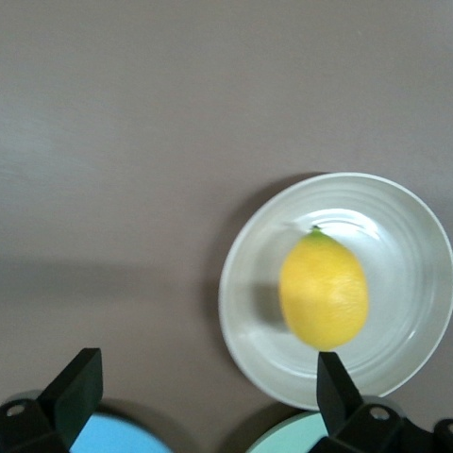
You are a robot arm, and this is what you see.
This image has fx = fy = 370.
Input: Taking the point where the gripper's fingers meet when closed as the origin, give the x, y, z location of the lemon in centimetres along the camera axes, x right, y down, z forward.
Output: (7.0, -1.8, 7.9)
